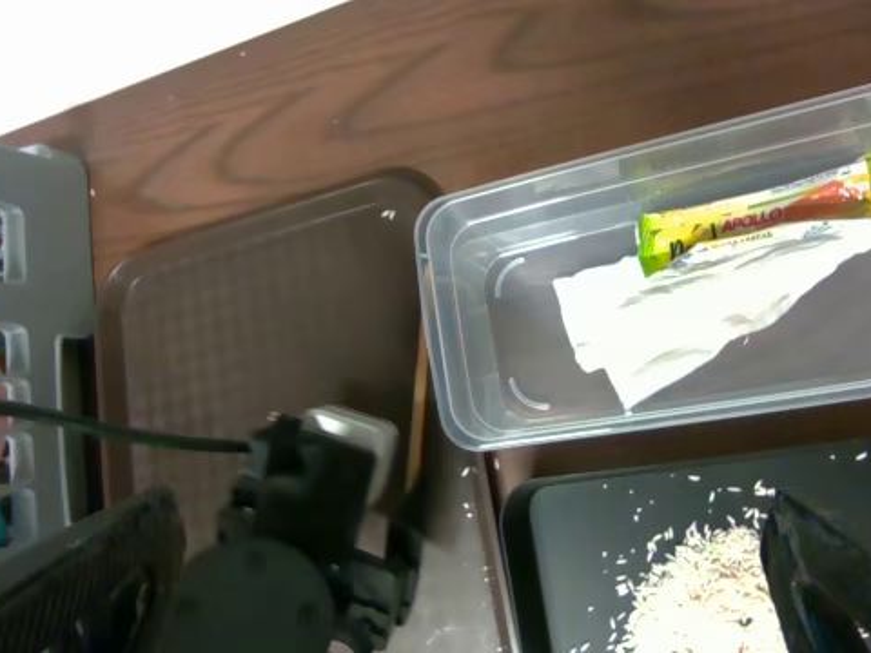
**Question:** Going 10 centimeters along the direction the fingers point: short of the white napkin at x=654, y=325 still? Yes or no?
**Answer:** Yes

**Question:** Identify whether the white napkin at x=654, y=325 is left or right of the gripper in the image.
**Answer:** Right

